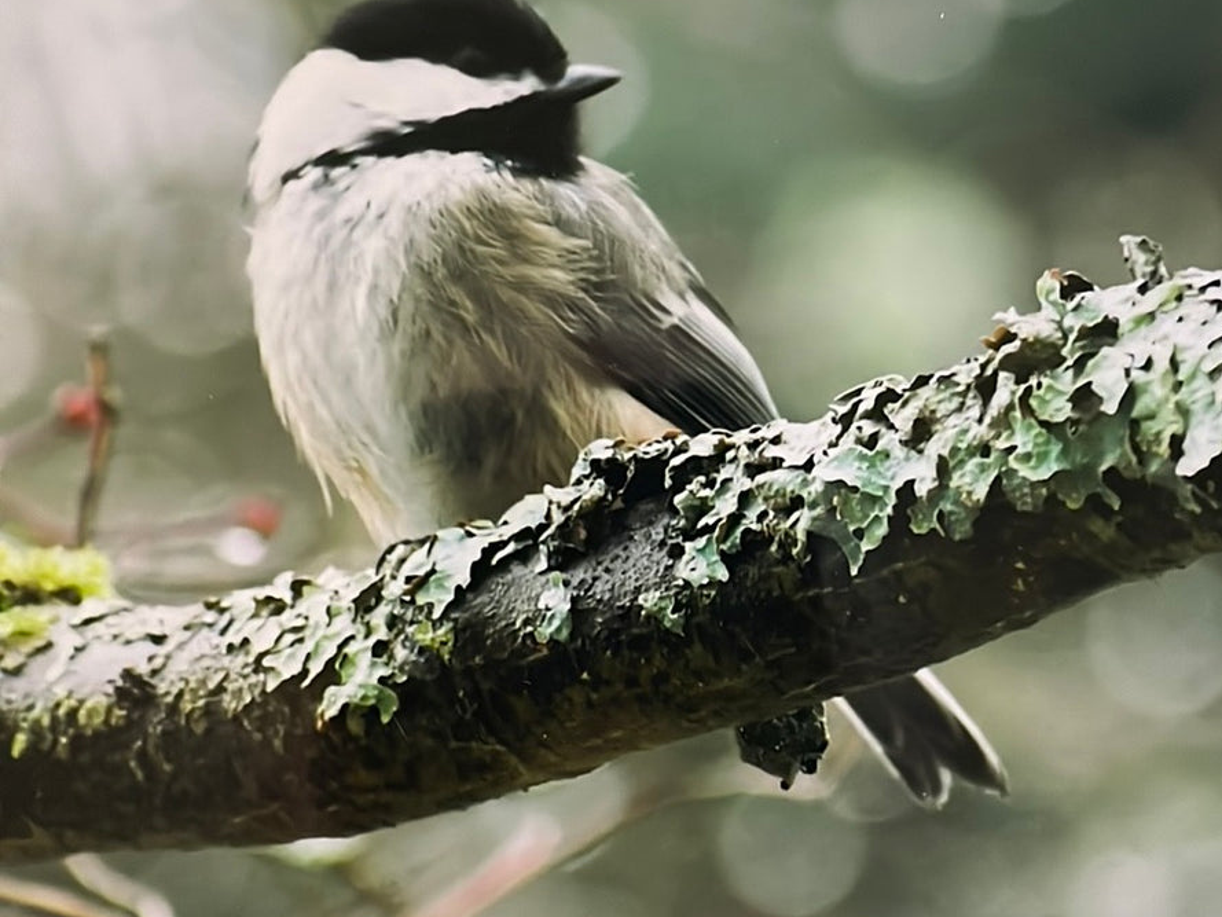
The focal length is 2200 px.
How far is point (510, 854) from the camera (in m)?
0.242
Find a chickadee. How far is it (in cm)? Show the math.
Location: (494, 296)
Edge pixels: (294, 69), (936, 804)
Span in pixels = sqrt((936 - 294)**2 + (804 - 69)**2) = 976 px
Actual span ~ 11.0 cm
Depth = focal length * actual span / span in pixels = 2200 * 11.0 / 976 = 24.8 cm
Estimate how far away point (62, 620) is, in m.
0.249
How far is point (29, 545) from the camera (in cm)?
25.4
